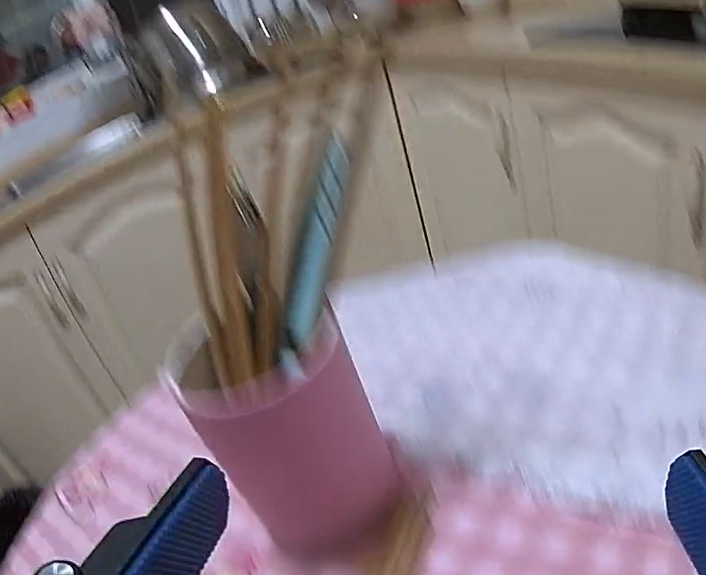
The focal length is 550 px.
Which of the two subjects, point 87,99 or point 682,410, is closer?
point 682,410

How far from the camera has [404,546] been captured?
0.802 ft

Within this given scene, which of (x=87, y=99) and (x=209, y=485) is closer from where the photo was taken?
(x=209, y=485)

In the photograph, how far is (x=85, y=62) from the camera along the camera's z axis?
130.6 cm

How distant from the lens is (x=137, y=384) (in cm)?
119.5

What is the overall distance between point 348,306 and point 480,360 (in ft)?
0.447

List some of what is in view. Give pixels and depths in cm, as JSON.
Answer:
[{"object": "cup", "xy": [292, 441], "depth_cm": 21.9}]

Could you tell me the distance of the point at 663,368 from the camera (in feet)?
0.925

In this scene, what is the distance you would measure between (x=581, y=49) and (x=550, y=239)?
0.381 meters

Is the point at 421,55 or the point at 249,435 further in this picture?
the point at 421,55

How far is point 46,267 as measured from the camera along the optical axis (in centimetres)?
101.1

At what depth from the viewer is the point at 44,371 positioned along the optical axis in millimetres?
1073

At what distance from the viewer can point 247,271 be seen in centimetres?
27.0

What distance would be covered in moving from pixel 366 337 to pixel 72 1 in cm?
159.9

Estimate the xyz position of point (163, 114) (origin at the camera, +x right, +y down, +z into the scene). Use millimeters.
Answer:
(-483, -424, 1266)

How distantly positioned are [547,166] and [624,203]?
17.1 centimetres

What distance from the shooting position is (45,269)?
101.2cm

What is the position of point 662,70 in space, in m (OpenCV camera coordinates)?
(0.390, -0.289, 0.590)
